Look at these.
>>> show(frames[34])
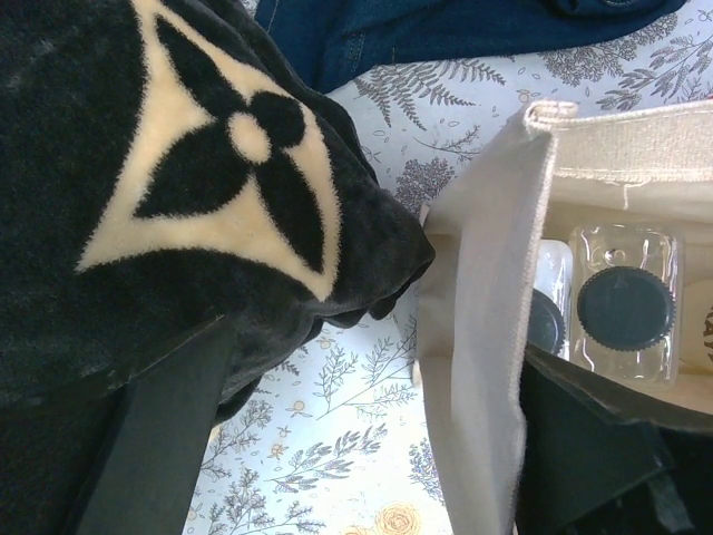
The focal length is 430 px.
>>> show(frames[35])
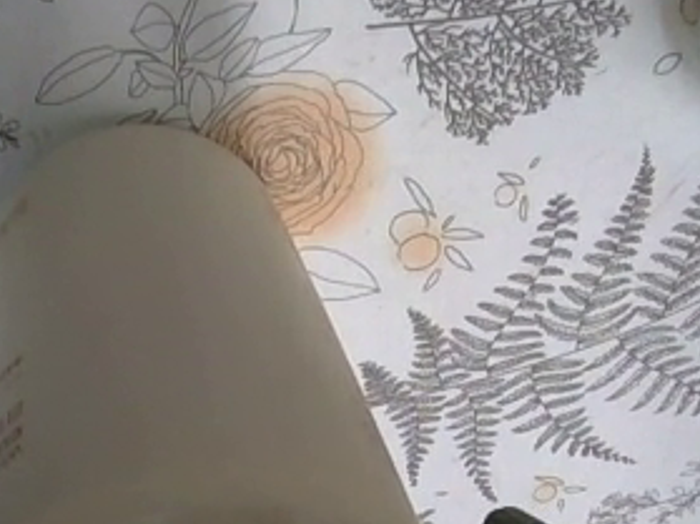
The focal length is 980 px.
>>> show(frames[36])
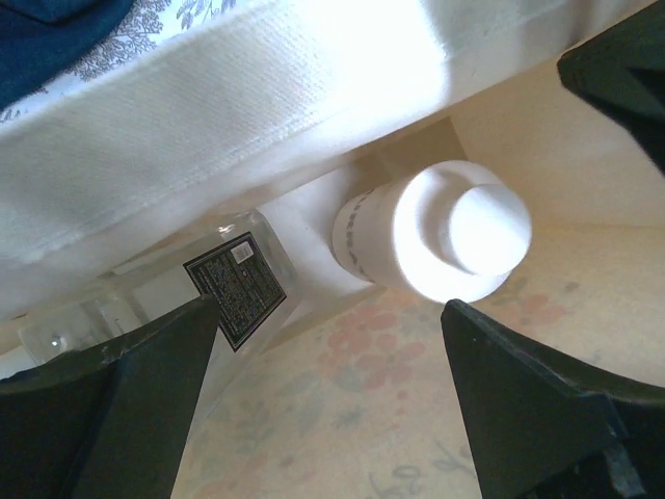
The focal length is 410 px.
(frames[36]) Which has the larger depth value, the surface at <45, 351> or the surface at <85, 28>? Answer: That would be the surface at <85, 28>.
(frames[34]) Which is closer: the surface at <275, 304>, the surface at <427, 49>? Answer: Going with the surface at <275, 304>.
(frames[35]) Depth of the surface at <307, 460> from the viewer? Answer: 11.9 cm from the camera.
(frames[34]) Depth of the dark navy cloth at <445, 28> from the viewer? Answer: The depth is 32.8 cm.
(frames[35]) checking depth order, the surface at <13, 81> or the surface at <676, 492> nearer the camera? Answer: That's the surface at <13, 81>.
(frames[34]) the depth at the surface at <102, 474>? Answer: It's 7.6 cm away.
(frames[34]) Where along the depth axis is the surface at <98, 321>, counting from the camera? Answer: I'd say 16.1 cm.
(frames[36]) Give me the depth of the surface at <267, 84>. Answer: Estimated at 8.0 cm.
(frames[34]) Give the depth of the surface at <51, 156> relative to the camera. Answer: The depth is 14.4 cm.
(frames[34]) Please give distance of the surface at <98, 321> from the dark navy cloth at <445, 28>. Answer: Around 31.1 cm.
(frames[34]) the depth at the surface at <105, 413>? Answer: About 7.7 cm from the camera.
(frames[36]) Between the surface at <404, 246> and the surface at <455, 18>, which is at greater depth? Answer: I'd go with the surface at <404, 246>.
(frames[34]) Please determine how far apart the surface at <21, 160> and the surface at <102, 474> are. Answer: Best guess: 11.7 cm.
